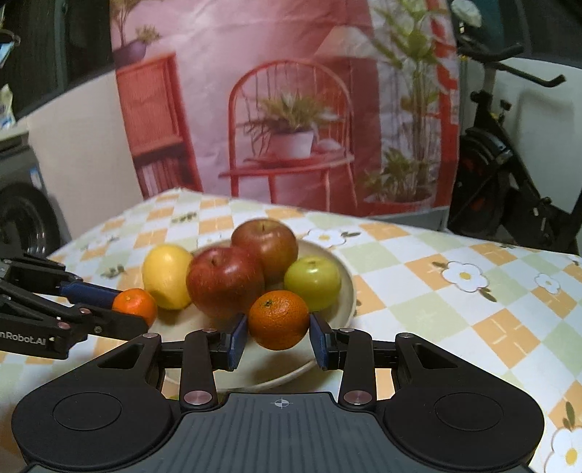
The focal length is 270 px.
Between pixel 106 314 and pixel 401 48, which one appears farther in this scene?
pixel 401 48

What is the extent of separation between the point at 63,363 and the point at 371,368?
0.278 m

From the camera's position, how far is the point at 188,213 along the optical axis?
0.476 metres

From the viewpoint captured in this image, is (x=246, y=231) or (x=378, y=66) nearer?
(x=246, y=231)

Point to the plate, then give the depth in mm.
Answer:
[347,291], 213 mm

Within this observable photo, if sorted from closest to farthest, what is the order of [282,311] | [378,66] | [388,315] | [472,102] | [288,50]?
[282,311]
[388,315]
[288,50]
[378,66]
[472,102]

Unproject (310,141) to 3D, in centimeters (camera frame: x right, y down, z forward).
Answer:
(10.5, -37.0, 83.0)

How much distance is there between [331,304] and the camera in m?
0.215

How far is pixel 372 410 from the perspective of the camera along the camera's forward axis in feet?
0.173

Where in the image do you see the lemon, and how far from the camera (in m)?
(165,275), 0.220 m

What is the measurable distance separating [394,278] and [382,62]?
0.852m

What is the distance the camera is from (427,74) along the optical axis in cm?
73.4

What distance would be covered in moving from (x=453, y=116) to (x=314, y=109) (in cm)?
59.8

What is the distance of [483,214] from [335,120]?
2.490 feet

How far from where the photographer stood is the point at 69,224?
1078 millimetres

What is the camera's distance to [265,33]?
621 mm

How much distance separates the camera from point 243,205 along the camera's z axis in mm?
473

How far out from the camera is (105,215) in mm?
1110

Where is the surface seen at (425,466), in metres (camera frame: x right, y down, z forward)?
(0.028, 0.040, 0.033)
